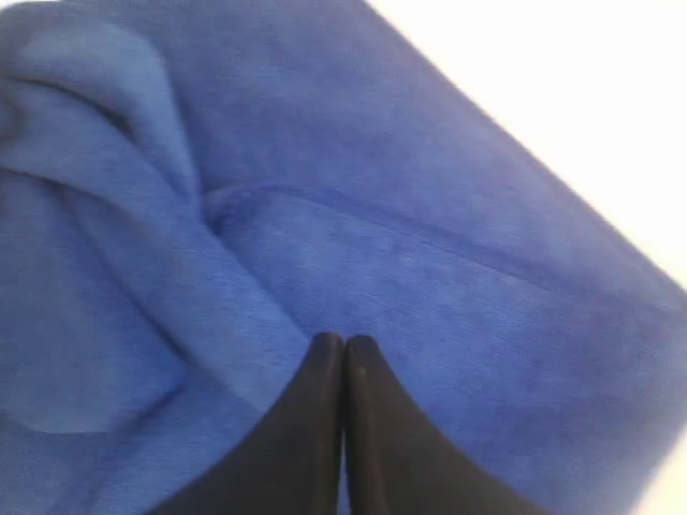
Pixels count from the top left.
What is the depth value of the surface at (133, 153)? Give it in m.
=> 0.205 m, roughly.
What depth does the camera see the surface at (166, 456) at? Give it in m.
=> Approximately 0.197 m.
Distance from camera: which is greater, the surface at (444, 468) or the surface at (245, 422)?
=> The surface at (245, 422).
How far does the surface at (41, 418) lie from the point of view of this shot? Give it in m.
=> Close to 0.201 m.
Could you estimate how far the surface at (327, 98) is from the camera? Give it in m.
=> About 0.217 m from the camera.
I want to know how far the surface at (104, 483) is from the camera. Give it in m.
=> About 0.199 m.
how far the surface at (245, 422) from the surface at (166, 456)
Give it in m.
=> 0.031 m
